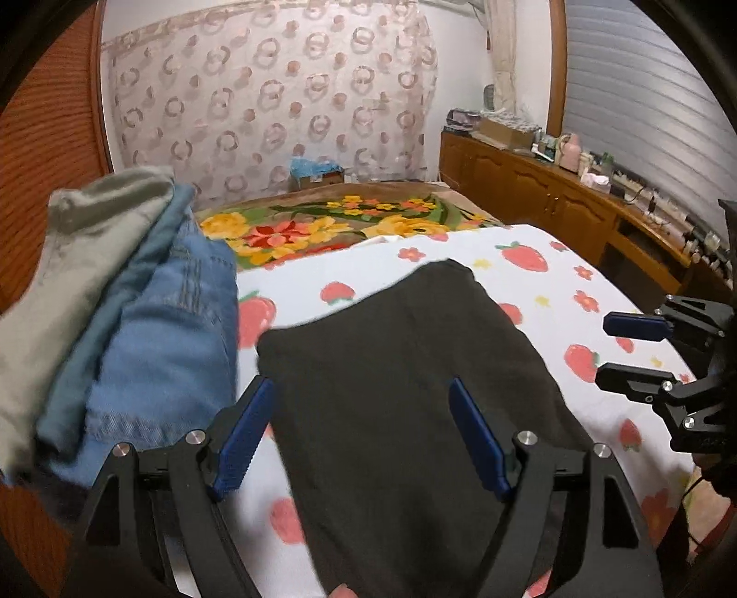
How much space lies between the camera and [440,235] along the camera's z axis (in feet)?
1.229

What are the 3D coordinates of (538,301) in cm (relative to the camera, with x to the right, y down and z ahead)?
(19.6, -1.2, 27.6)

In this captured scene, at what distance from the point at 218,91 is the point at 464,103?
174.7 centimetres

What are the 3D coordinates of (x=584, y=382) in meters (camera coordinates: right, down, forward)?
(0.201, 0.064, 0.196)

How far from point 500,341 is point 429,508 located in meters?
0.146

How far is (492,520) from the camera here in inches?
4.66

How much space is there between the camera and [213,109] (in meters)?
1.274

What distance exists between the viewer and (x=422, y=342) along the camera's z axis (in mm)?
228

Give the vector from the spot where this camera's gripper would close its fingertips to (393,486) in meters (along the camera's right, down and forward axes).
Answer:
(0.018, 0.065, 0.012)

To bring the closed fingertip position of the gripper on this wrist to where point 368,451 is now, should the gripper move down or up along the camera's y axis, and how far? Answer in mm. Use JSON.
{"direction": "down", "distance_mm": 50}

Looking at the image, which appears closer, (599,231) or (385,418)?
(385,418)

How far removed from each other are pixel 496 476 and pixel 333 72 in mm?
2058

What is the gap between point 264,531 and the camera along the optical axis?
4.85 inches

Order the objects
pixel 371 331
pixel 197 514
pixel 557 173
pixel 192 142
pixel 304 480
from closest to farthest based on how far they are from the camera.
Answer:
pixel 197 514, pixel 304 480, pixel 371 331, pixel 557 173, pixel 192 142

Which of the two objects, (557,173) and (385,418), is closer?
(385,418)

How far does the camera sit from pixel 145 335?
0.346 feet

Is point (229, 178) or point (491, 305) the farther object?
point (229, 178)

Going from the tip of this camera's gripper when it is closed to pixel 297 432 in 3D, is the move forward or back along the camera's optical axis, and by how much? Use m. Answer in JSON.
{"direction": "forward", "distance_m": 0.040}

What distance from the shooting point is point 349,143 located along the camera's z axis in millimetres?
1711

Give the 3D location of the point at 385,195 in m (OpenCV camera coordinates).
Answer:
(0.107, -0.533, 1.232)

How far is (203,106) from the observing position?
1.229 m

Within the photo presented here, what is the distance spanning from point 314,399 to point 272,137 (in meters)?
1.872

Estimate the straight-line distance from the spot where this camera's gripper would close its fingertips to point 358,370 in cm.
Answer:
7.9

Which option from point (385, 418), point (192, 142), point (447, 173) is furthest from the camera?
point (447, 173)

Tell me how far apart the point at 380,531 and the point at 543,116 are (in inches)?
85.46

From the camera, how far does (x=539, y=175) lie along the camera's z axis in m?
1.182

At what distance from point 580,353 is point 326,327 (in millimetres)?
247
